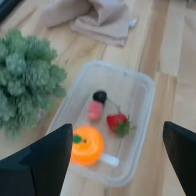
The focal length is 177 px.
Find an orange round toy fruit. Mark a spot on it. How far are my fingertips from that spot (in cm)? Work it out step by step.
Where the fingertips would meet: pixel (117, 130), depth ≈ 11.0 cm
Orange round toy fruit: pixel (86, 145), depth ≈ 23.2 cm
Forward = object depth − fingertip depth = 23.2 − 11.0 = 12.2 cm
Right of the fingertips ≈ -2.8 cm
Down from the fingertips ≈ 4.1 cm
Total distance = √(forward² + right² + down²) = √(12.2² + (-2.8)² + 4.1²) = 13.2 cm
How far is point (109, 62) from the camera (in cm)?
36.2
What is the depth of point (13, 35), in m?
0.217
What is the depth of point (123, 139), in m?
0.285
